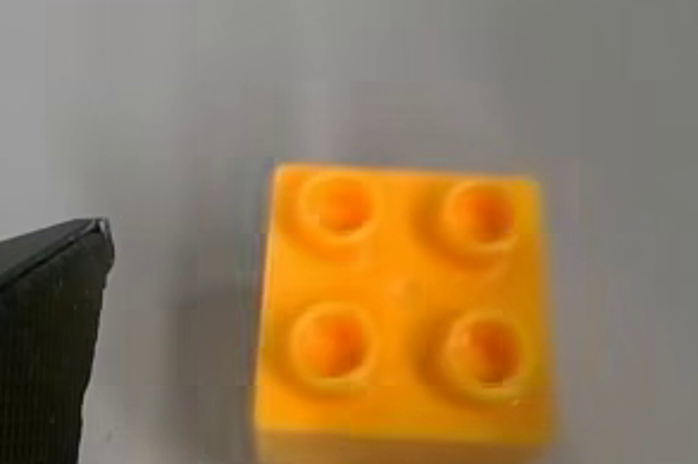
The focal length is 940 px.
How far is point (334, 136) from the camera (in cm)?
16.2
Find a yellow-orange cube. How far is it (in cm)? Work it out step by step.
Location: (406, 391)
Endpoints: (260, 328), (548, 345)
Apparent size = √((548 - 260)² + (345 - 328)²) = 289 px
Physical size ≈ 3.4 cm
Distance from the camera = focal length · physical size / apparent size = 940 · 3.4 / 289 = 11.1 cm
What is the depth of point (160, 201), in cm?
15.5
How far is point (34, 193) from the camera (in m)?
0.154
